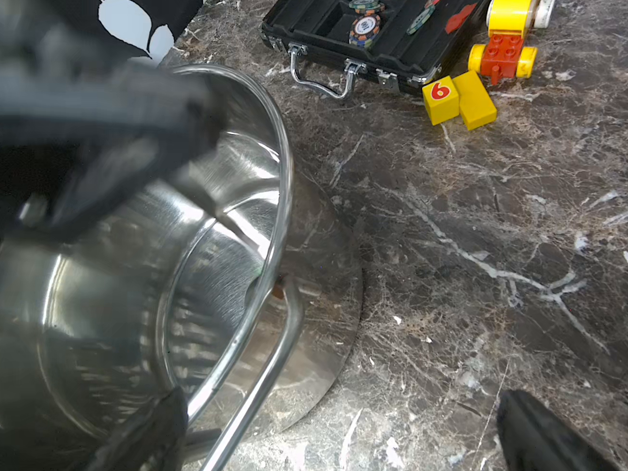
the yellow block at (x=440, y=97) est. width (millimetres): 33
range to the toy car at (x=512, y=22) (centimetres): 30.2
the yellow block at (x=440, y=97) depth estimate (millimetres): 329
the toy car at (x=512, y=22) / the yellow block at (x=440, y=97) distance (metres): 0.086
